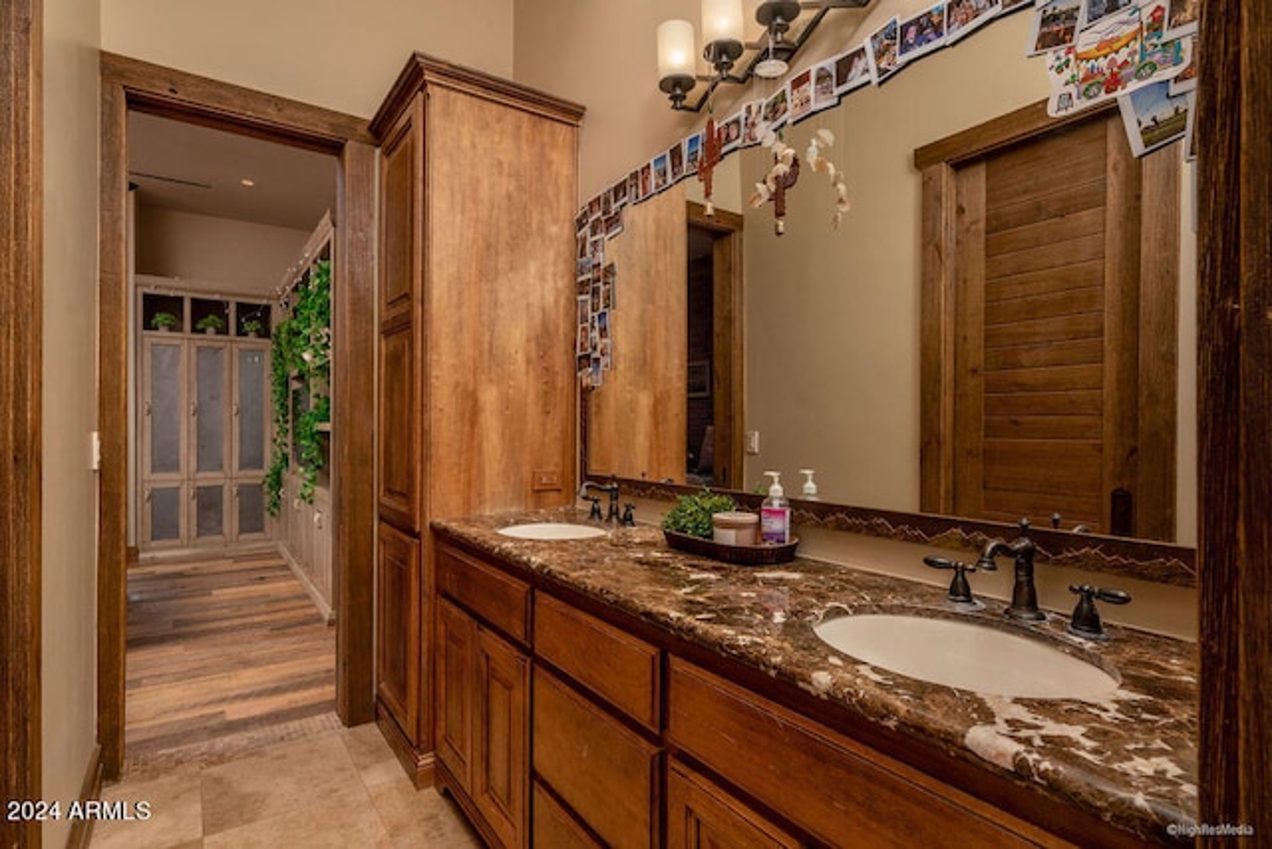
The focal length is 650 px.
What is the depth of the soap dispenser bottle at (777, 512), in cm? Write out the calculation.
Opposite edges: (775, 471), (774, 545)
Physical size ~ 17.9 cm
Size in the image = sqrt((775 - 774)**2 + (545 - 471)**2) = 74 px
Distance from the camera = focal length * physical size / size in the image = 650 * 17.9 / 74 = 157.2 cm
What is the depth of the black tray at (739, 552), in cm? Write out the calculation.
Opposite edges: (666, 544), (796, 554)
Physical size ~ 30.7 cm
Size in the image = sqrt((796 - 666)**2 + (554 - 544)**2) = 130 px
Distance from the camera = focal length * physical size / size in the image = 650 * 30.7 / 130 = 153.5 cm
